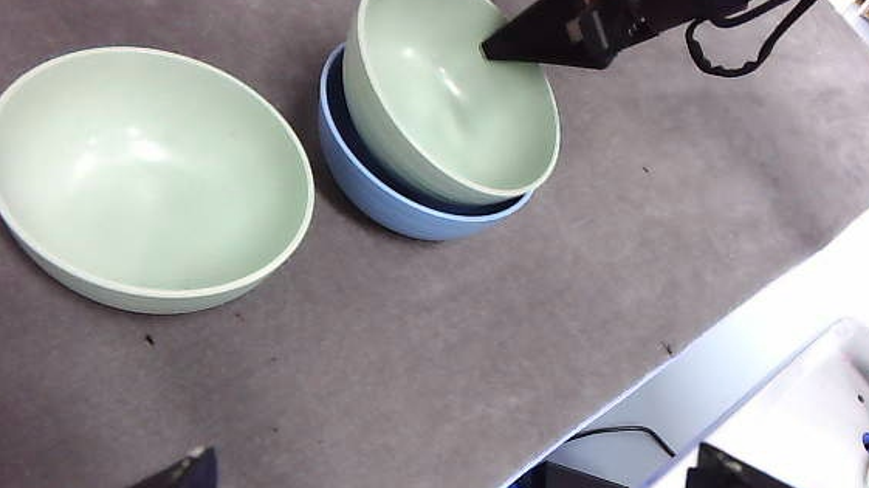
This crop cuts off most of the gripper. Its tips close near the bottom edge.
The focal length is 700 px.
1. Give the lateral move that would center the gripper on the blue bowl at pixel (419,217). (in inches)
left by 0.8 inches
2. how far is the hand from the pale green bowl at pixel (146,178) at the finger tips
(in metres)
about 0.299 metres
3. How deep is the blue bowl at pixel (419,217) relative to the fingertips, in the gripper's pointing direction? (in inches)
about 10.2 inches
